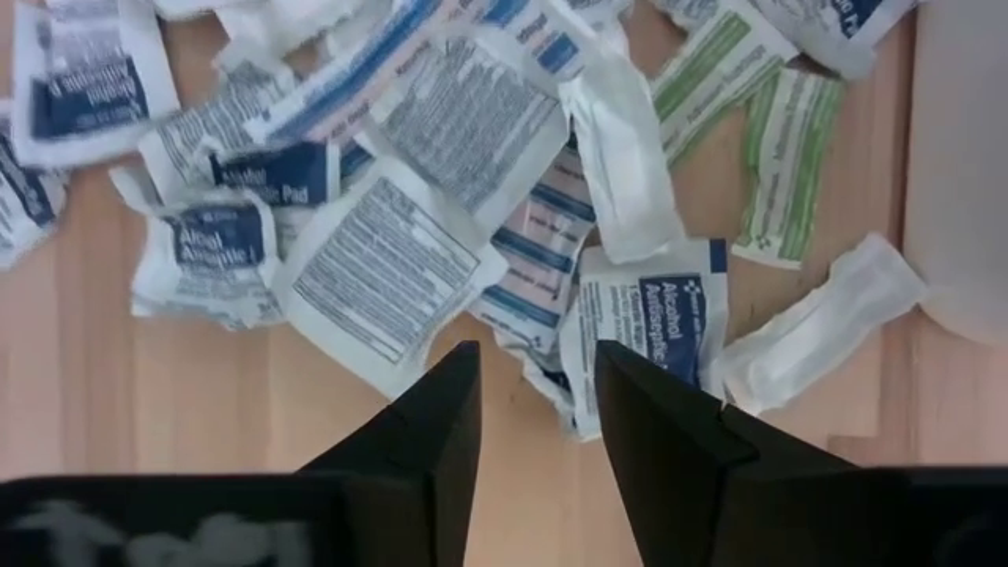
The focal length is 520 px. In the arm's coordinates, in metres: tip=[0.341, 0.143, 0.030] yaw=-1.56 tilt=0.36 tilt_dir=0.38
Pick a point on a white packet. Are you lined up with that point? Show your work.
White packet: at (778, 359)
Going straight down, the gripper lands at: (557, 345)
Offset right in the picture: about 0.062 m
Offset up in the picture: about -0.004 m
Picture right, in the arm's axes = (cos(yaw), sin(yaw)) = (cos(-1.56), sin(-1.56)) = (0.011, -1.000)
Picture up, in the arm's axes = (-sin(yaw), cos(yaw)) = (1.000, 0.011)
Move = offset right * picture right + offset up * picture up = 0.062 * (0.011, -1.000) + (-0.004) * (1.000, 0.011) = (-0.003, -0.062) m
Target = tip + move = (0.341, 0.143) + (-0.003, -0.062) = (0.338, 0.081) m
Distance to move = sqrt((-0.003)^2 + (-0.062)^2) = 0.062 m
Lined up (within 0.02 m)? 0.062 >= 0.02, so no
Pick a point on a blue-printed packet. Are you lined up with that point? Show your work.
Blue-printed packet: at (652, 301)
Going straight down, the gripper lands at: (557, 345)
Offset right in the picture: about 0.026 m
Offset up in the picture: about 0.013 m
Picture right, in the arm's axes = (cos(yaw), sin(yaw)) = (cos(-1.56), sin(-1.56)) = (0.011, -1.000)
Picture up, in the arm's axes = (-sin(yaw), cos(yaw)) = (1.000, 0.011)
Move = offset right * picture right + offset up * picture up = 0.026 * (0.011, -1.000) + 0.013 * (1.000, 0.011) = (0.013, -0.026) m
Target = tip + move = (0.341, 0.143) + (0.013, -0.026) = (0.354, 0.117) m
Distance to move = sqrt(0.013^2 + (-0.026)^2) = 0.029 m
Lined up (within 0.02 m)? 0.029 >= 0.02, so no
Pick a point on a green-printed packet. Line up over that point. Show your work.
Green-printed packet: at (796, 103)
Going straight down, the gripper lands at: (557, 345)
Offset right in the picture: about 0.064 m
Offset up in the picture: about 0.067 m
Picture right, in the arm's axes = (cos(yaw), sin(yaw)) = (cos(-1.56), sin(-1.56)) = (0.011, -1.000)
Picture up, in the arm's axes = (-sin(yaw), cos(yaw)) = (1.000, 0.011)
Move = offset right * picture right + offset up * picture up = 0.064 * (0.011, -1.000) + 0.067 * (1.000, 0.011) = (0.068, -0.063) m
Target = tip + move = (0.341, 0.143) + (0.068, -0.063) = (0.409, 0.080) m
Distance to move = sqrt(0.068^2 + (-0.063)^2) = 0.093 m
Lined up before moving (within 0.02 m)? 0.093 >= 0.02, so no
